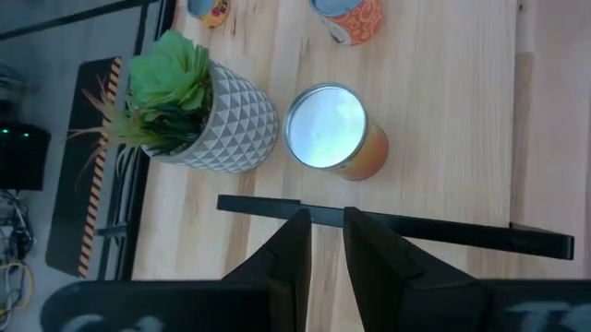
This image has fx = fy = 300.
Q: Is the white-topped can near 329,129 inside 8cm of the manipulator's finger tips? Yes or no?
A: no
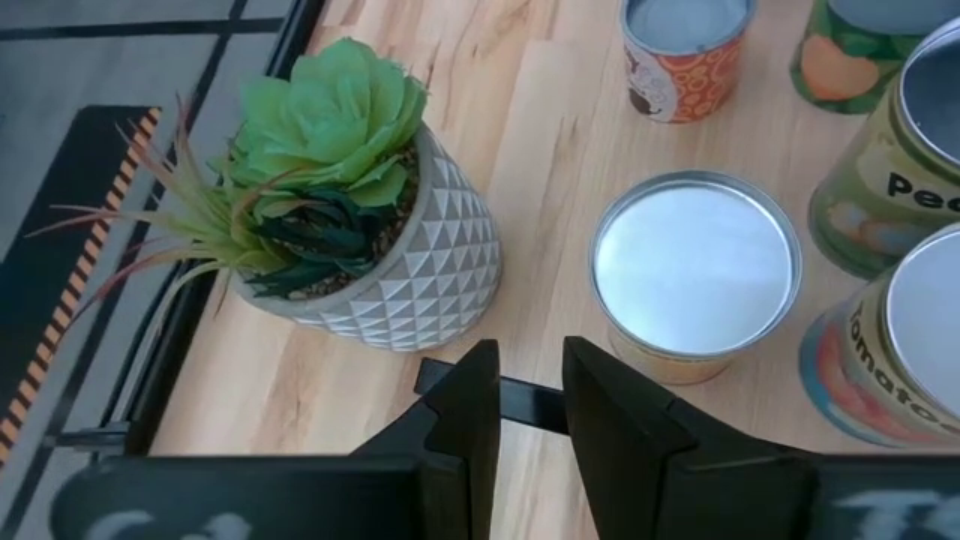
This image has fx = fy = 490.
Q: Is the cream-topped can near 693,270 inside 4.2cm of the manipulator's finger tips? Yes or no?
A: no
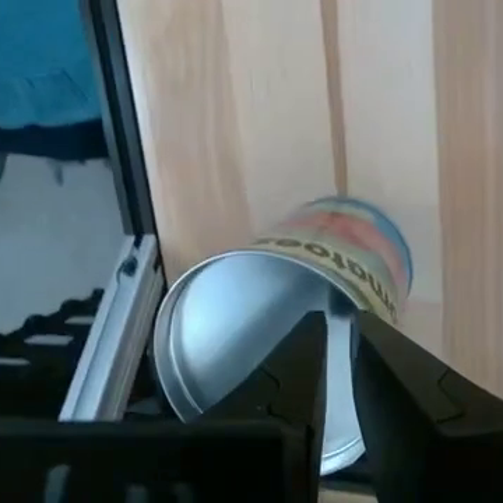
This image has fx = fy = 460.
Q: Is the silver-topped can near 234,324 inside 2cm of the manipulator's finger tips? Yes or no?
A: no
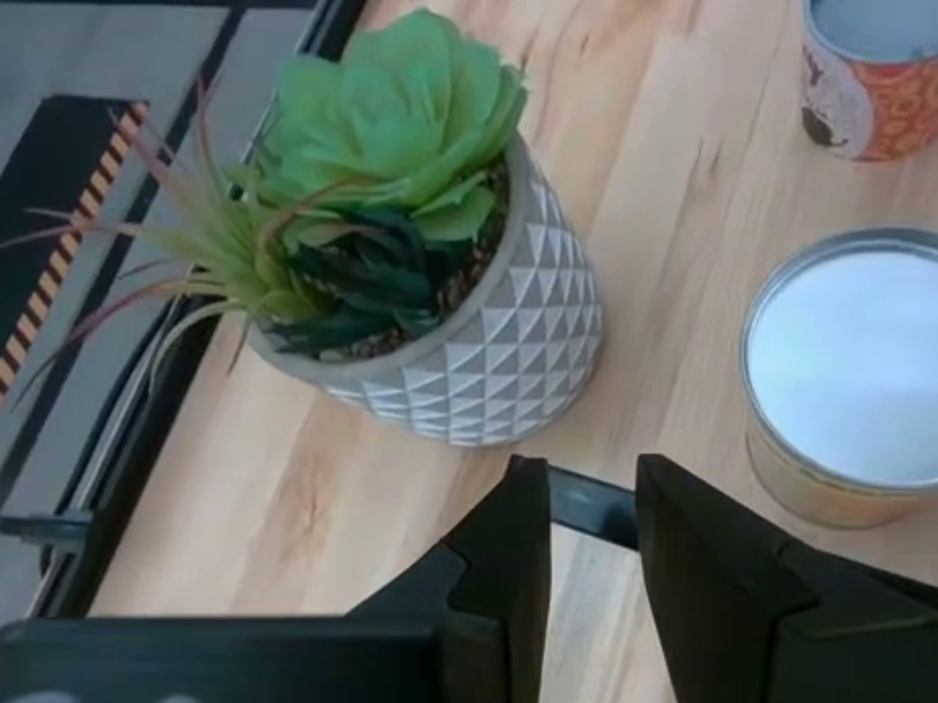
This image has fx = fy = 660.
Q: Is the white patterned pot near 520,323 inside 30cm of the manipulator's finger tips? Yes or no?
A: yes
